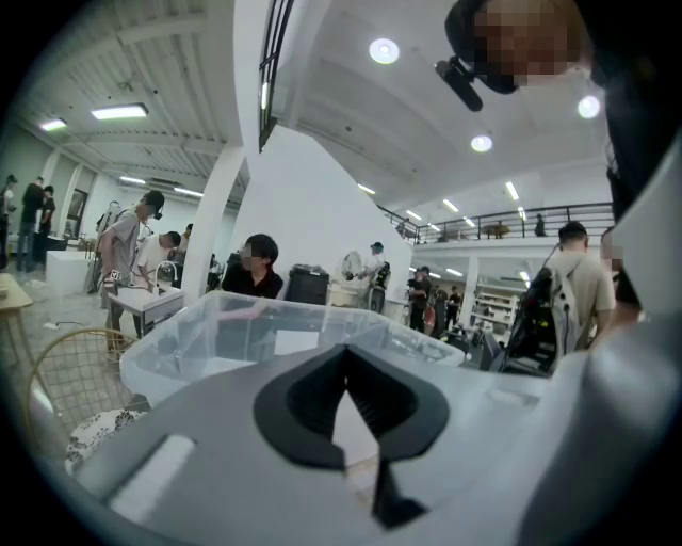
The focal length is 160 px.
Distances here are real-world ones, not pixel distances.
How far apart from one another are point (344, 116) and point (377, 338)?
20.434 feet

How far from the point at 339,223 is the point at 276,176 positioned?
150.9 centimetres

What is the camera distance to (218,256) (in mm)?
3890

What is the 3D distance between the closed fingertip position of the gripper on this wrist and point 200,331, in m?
0.401

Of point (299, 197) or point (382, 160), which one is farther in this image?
point (382, 160)

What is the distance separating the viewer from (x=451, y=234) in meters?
5.470

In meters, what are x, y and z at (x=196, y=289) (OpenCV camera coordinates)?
(-1.656, 0.279, 1.445)

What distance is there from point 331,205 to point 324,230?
1.847 feet

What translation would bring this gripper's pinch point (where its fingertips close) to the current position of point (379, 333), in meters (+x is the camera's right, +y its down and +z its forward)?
(0.137, 0.210, 0.472)

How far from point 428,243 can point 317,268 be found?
5136 mm

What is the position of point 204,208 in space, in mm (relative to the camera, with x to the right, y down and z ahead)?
(-1597, -655, 1458)

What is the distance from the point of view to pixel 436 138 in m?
4.034

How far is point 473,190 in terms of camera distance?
17.174 ft

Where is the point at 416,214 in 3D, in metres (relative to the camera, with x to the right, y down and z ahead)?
(4.054, -2.765, 8.162)

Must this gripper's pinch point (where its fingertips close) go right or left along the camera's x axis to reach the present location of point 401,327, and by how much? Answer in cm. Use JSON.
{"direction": "right", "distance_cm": 19.6}

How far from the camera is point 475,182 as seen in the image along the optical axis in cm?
503.4

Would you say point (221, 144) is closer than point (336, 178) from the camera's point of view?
Yes

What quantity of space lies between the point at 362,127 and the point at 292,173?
3.754 metres

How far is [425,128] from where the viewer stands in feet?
12.592

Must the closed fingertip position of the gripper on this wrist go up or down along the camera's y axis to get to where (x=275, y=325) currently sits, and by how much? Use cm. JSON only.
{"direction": "down", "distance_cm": 15.2}

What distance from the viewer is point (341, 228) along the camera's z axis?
323.2cm

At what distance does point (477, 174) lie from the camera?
460.1cm

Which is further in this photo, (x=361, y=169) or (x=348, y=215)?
(x=361, y=169)

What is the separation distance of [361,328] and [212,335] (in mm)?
542

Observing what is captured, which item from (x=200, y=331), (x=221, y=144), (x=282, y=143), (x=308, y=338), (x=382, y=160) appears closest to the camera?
(x=200, y=331)

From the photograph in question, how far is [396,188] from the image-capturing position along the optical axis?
7181 mm

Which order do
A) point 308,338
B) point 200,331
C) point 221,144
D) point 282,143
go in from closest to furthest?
point 200,331 < point 308,338 < point 221,144 < point 282,143
